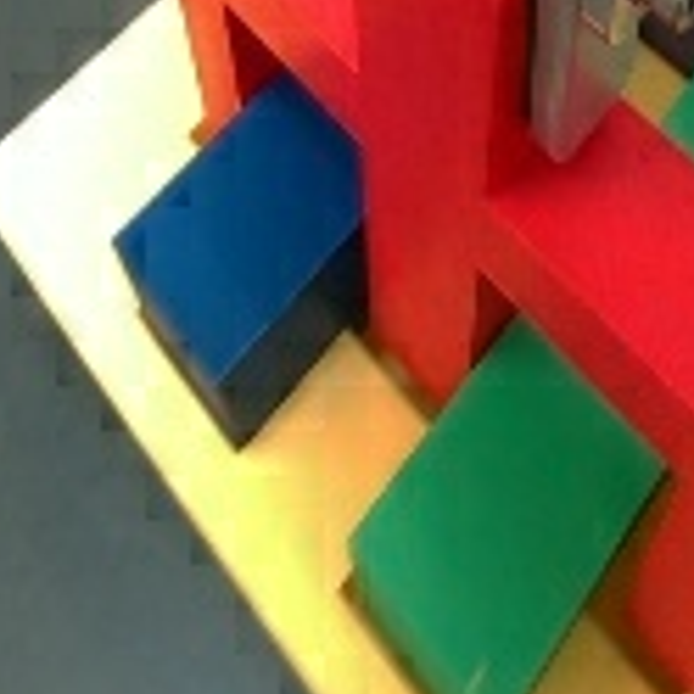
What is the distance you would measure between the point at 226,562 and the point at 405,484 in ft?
0.16

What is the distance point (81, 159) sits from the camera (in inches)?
9.29

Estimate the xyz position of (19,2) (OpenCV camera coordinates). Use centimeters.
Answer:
(-12.2, -9.7, 33.0)

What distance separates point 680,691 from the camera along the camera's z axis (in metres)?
0.18

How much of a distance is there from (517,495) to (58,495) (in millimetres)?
151

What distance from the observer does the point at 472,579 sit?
16.3cm

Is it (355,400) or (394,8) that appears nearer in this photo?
(394,8)

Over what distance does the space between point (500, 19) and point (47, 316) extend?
0.21m

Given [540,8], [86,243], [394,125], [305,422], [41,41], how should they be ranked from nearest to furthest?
[540,8]
[394,125]
[305,422]
[86,243]
[41,41]

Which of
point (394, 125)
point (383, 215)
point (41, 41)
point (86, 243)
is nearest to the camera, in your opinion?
point (394, 125)

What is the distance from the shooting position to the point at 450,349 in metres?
0.18

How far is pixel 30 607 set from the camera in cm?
25.5

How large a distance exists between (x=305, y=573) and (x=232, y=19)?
9.1 cm

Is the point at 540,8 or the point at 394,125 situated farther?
the point at 394,125

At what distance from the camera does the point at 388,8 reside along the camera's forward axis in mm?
131

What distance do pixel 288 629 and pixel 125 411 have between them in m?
0.06

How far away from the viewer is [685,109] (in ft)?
0.62

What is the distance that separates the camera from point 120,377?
0.21 m

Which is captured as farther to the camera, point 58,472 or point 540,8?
point 58,472

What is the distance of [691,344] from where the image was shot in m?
0.12

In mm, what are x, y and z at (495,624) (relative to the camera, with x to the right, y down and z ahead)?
(27, 37, 160)

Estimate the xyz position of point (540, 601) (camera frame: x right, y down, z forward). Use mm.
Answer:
(35, 34, 160)

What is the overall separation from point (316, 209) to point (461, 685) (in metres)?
0.08
